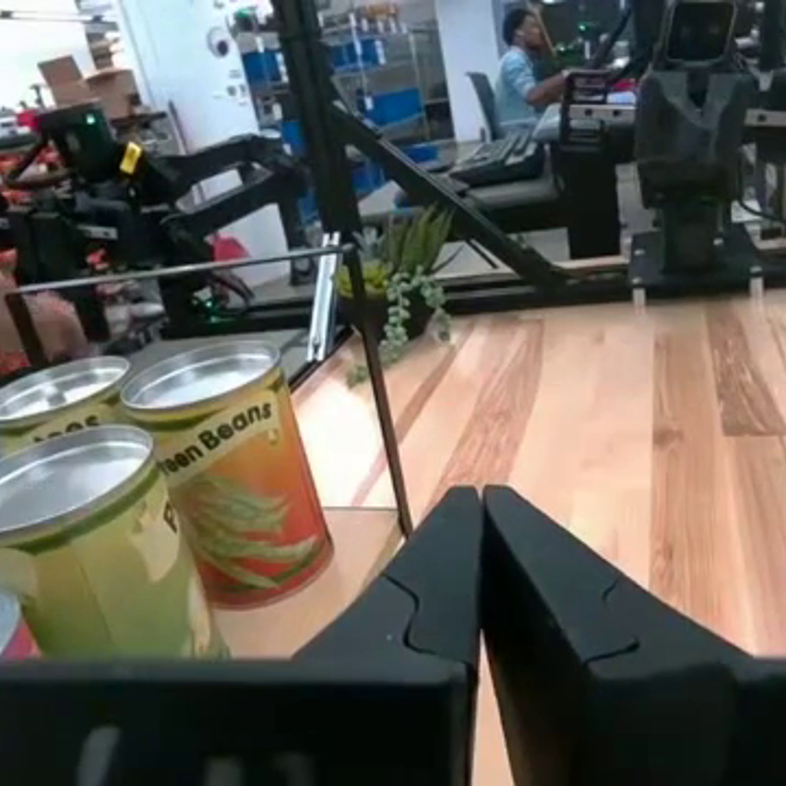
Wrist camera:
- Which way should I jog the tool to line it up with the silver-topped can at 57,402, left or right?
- left
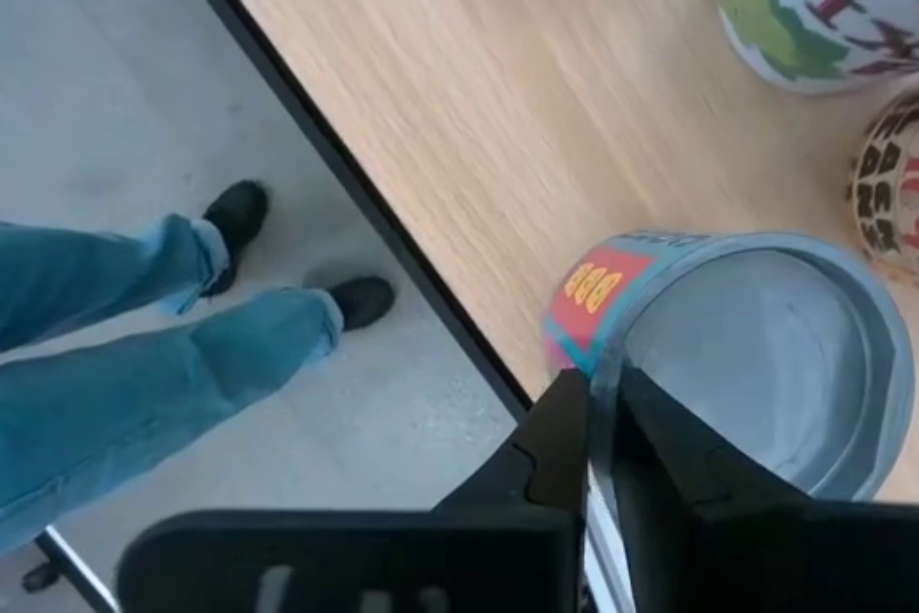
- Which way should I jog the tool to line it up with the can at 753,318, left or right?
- right
